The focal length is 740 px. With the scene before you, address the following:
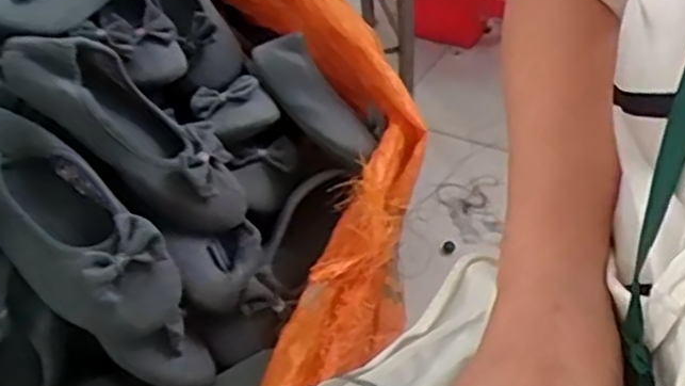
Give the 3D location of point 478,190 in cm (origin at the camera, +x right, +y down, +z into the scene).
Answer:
(20.7, -0.4, 111.8)

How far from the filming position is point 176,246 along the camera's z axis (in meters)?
0.656

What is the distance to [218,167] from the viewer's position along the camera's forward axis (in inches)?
27.78

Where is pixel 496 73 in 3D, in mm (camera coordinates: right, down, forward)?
(302, -234, 1428)

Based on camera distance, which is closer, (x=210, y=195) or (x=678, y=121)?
(x=678, y=121)

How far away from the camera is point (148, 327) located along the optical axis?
0.606 meters

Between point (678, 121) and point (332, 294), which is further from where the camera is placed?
point (332, 294)

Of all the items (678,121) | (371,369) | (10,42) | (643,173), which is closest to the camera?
(678,121)

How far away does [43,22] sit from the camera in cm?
73.0

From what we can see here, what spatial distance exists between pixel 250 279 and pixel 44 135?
21.7 centimetres

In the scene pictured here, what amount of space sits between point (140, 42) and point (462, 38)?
0.738m

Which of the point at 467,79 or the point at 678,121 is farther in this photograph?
the point at 467,79

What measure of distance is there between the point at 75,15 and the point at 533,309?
64.8 centimetres

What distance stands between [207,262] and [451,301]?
1.042 ft

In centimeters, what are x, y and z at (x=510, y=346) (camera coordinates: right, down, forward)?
(6.2, 5.6, 27.5)

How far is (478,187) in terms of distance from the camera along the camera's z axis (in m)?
1.124

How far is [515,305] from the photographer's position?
286mm

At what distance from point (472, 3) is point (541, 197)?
1.070 metres

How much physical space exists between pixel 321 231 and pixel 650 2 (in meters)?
0.540

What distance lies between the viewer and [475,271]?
0.409 metres

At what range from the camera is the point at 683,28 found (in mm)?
205

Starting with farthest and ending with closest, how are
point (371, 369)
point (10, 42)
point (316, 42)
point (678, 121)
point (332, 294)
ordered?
1. point (316, 42)
2. point (10, 42)
3. point (332, 294)
4. point (371, 369)
5. point (678, 121)

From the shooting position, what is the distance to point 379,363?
0.398 metres
